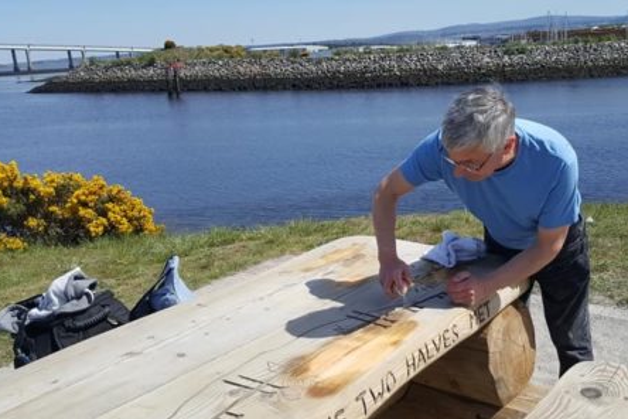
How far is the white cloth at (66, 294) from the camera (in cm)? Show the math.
Endpoints: (26, 319), (96, 278)
Real size ≈ 33.3 cm
Apparent size = √((96 − 26)² + (319 − 278)²) = 81 px
Focal length ≈ 770 px
Depth = focal length × real size / apparent size = 770 × 33.3 / 81 = 316.6 cm
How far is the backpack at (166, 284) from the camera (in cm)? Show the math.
Endpoints: (129, 316), (192, 293)
Real size ≈ 28.6 cm
Apparent size = √((192 − 129)² + (316 − 293)²) = 67 px
Depth = focal length × real size / apparent size = 770 × 28.6 / 67 = 328.7 cm
